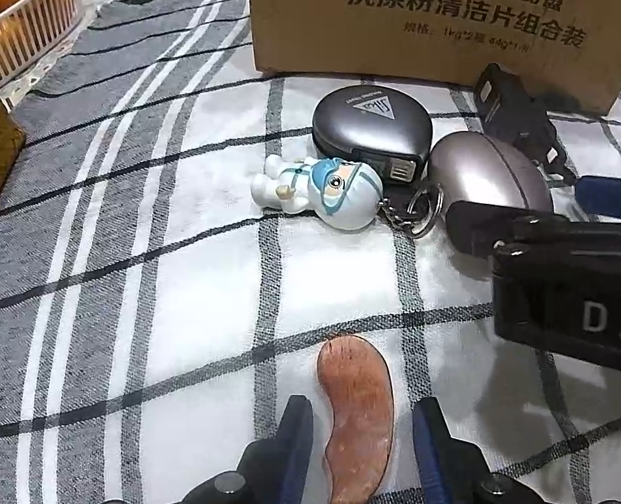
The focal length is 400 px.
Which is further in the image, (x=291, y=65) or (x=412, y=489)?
(x=291, y=65)

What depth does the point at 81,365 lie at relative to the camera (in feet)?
0.436

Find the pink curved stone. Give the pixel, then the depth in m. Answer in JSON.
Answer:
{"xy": [357, 420], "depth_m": 0.112}

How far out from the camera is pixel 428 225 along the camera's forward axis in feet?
0.513

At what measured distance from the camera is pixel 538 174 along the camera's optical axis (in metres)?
0.144

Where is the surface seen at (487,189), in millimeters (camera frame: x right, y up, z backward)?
(64, 25, -138)

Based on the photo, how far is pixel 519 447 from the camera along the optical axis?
108 mm

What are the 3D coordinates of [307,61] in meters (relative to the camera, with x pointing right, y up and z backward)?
(-0.004, 0.110, -0.214)

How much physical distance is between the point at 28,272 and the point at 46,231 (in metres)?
0.024

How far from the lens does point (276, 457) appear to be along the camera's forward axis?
8.7cm

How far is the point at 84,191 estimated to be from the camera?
0.605 ft

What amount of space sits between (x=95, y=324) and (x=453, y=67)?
0.221m

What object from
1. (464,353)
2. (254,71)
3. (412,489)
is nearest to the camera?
(412,489)

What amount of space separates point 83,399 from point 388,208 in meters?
0.139

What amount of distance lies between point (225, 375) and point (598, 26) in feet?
0.831

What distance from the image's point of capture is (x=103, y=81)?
25.0 cm

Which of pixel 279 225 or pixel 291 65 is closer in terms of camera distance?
pixel 279 225

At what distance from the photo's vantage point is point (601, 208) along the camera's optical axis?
0.145 meters
